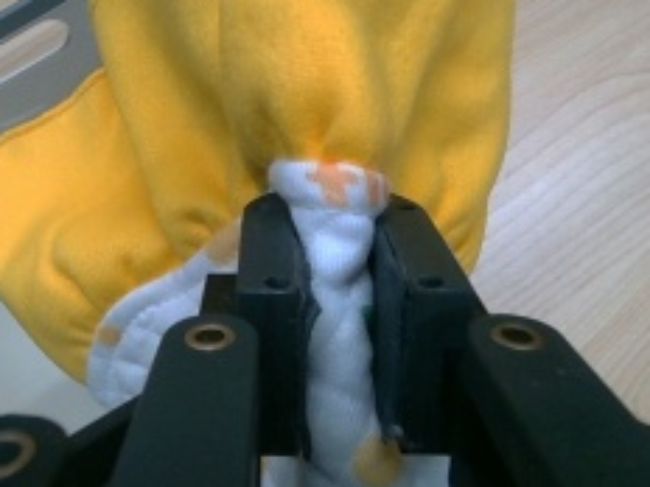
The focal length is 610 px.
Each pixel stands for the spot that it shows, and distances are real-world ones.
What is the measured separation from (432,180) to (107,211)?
7.9 centimetres

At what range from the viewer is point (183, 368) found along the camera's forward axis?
66mm

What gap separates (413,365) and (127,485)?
42 millimetres

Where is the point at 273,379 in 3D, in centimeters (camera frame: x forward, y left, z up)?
(8.0, 0.7, -1.8)

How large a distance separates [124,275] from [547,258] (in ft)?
0.758

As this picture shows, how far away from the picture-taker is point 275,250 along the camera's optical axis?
8.5 centimetres

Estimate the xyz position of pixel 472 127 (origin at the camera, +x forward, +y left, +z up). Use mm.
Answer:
(123, -29, 23)

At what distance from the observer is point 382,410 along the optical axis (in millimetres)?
88

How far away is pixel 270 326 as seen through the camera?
3.07 inches

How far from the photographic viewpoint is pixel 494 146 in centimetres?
12.9

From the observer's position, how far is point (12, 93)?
302mm

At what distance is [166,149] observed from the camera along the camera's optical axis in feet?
0.410

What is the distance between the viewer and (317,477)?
3.50 inches

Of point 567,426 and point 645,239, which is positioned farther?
point 645,239

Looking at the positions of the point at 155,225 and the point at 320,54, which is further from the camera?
the point at 155,225

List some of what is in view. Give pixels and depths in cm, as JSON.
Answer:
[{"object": "yellow cloth", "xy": [303, 51], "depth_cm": 8.0}]

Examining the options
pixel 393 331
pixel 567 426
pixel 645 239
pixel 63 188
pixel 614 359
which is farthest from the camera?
pixel 645 239
